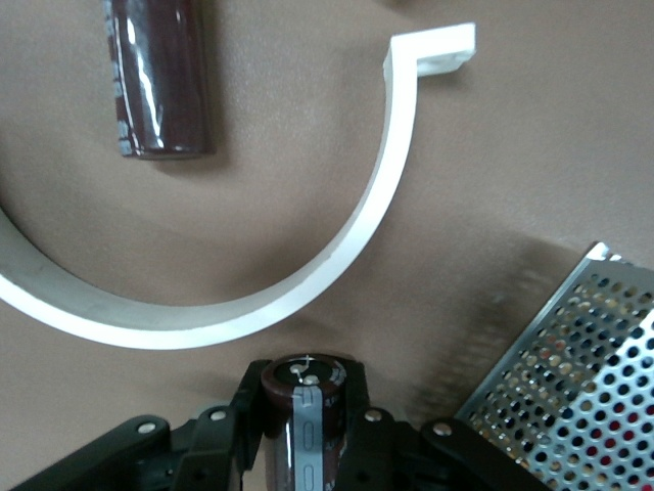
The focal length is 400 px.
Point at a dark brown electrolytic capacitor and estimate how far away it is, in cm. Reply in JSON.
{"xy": [155, 35], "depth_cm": 11.2}
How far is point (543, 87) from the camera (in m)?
0.142
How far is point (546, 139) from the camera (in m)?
0.145
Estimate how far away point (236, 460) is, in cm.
9.9
